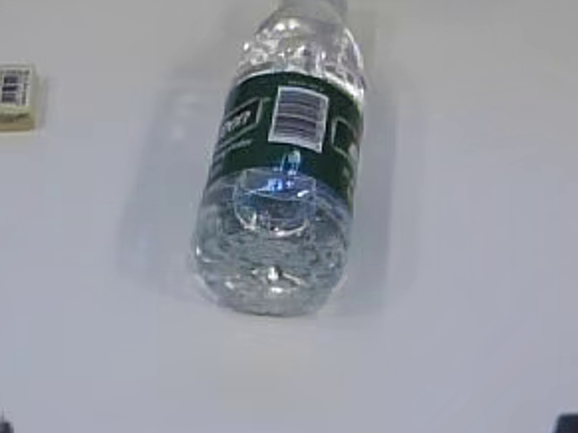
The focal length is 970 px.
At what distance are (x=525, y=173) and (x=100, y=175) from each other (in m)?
0.19

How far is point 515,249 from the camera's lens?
0.42 m

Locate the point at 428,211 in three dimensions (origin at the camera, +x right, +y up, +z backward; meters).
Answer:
(0.061, 0.002, -0.429)

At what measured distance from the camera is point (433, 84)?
0.48 meters

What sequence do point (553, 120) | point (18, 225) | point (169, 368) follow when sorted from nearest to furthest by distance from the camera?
1. point (169, 368)
2. point (18, 225)
3. point (553, 120)

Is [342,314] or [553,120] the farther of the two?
[553,120]

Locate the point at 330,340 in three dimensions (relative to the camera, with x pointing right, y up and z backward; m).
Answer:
(0.017, -0.049, -0.385)

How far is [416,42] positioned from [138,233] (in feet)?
0.60

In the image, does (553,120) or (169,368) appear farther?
(553,120)

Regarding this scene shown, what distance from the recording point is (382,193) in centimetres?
43.5

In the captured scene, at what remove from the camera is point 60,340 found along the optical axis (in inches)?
14.94

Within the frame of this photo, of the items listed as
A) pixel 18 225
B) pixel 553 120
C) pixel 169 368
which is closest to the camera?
pixel 169 368

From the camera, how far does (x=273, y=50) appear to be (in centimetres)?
41.5

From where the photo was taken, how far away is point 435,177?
44.2 cm

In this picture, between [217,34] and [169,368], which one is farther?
[217,34]

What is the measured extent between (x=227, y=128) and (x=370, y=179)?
8.1 centimetres

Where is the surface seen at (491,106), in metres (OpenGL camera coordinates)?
(0.098, 0.053, -0.474)

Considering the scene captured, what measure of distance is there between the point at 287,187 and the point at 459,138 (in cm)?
12.9

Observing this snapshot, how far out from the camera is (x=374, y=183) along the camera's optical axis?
17.28 inches

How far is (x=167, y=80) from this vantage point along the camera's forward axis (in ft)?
1.55

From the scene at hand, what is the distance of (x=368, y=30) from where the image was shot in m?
0.51

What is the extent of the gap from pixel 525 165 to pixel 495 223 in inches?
1.53

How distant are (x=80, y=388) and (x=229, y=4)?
9.13 inches
